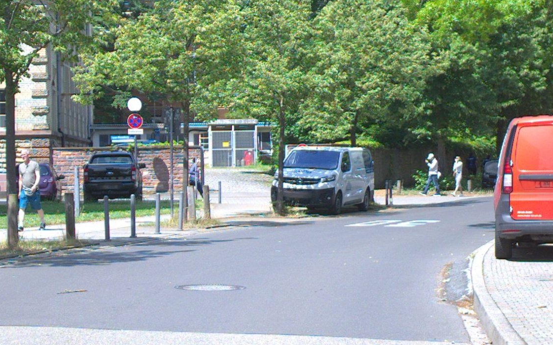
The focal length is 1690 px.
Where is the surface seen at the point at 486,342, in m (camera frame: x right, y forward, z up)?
(1.67, 13.54, -1.35)

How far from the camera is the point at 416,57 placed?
5123 cm

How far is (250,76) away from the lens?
38.3 meters

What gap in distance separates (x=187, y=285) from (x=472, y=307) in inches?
146

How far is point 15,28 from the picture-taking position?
2281 centimetres

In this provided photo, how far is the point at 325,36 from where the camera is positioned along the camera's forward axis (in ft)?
149

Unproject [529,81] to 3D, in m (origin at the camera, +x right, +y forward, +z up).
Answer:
(11.22, 75.67, 4.01)

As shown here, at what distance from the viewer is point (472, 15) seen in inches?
1228

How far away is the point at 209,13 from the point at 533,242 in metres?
16.4

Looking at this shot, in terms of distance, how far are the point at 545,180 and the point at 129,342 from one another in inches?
335

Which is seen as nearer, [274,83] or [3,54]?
[3,54]

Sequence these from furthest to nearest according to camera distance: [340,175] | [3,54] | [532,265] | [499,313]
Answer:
1. [340,175]
2. [3,54]
3. [532,265]
4. [499,313]

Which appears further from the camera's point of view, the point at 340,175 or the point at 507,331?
the point at 340,175

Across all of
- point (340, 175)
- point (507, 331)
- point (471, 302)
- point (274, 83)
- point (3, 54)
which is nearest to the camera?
point (507, 331)

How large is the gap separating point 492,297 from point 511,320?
207 centimetres

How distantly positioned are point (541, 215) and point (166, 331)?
7541 millimetres

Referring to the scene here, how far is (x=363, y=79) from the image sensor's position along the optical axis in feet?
171

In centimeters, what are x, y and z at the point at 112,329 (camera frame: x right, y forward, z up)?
(-141, 1453, -135)

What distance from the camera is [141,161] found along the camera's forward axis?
55035 millimetres

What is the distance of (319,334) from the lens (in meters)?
14.0

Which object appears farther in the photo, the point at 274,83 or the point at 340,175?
the point at 340,175

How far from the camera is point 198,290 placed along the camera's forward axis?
17988mm

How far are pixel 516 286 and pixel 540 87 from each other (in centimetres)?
6020
